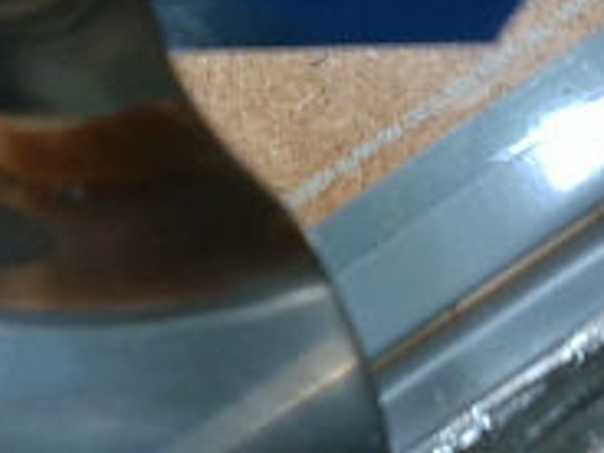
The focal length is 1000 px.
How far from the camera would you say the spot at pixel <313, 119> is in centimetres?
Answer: Roughly 22.7 cm from the viewpoint.
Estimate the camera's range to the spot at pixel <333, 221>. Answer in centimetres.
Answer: 16.2 cm from the camera.
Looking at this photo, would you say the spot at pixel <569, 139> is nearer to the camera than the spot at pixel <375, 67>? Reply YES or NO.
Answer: YES
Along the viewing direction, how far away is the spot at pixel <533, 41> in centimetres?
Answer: Roughly 23.1 cm.
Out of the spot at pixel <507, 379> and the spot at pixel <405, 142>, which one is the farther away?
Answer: The spot at pixel <405, 142> is farther.
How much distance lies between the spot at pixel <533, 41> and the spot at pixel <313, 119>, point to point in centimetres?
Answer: 5.3 cm
